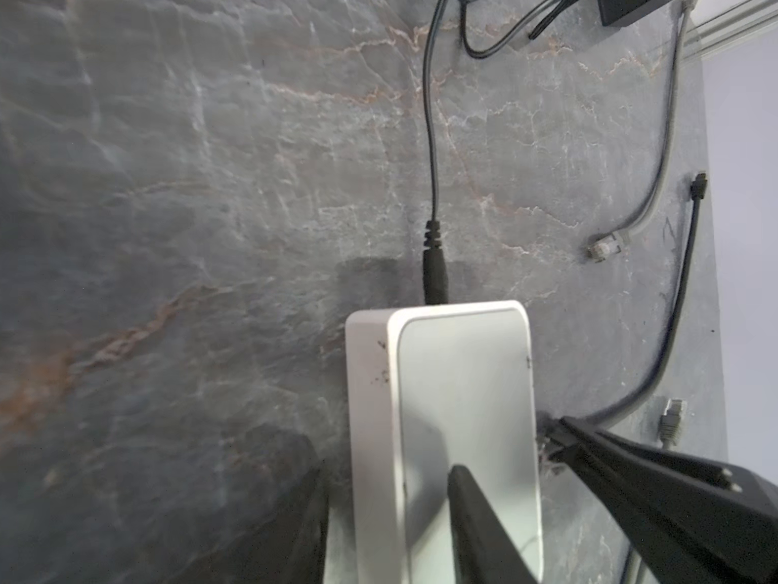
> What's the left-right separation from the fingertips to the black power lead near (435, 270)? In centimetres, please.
right 2.0
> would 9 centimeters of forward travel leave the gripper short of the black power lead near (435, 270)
No
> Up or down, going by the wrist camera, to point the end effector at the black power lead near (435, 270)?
up
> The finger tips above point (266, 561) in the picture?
Yes
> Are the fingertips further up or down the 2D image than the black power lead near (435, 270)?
Down
